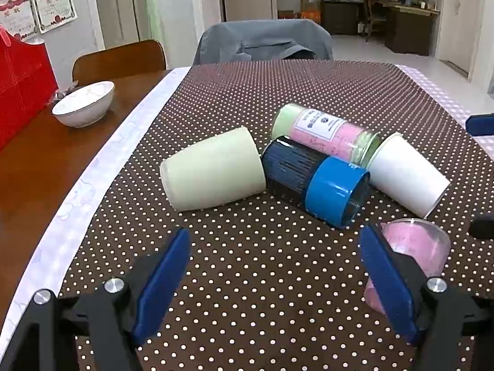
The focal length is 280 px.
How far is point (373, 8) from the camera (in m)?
3.804
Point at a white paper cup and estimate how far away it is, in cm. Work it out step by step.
Pixel: (218, 170)
Edge pixels: (163, 188), (259, 157)
Apparent size = √((259 − 163)² + (188 − 157)²) = 101 px
Physical size ≈ 10.5 cm
Distance = focal length × physical size ÷ apparent size = 280 × 10.5 ÷ 101 = 29.1 cm
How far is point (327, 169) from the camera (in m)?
0.261
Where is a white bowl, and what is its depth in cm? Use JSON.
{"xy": [79, 102], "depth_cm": 54.2}
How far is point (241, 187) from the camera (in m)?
0.286
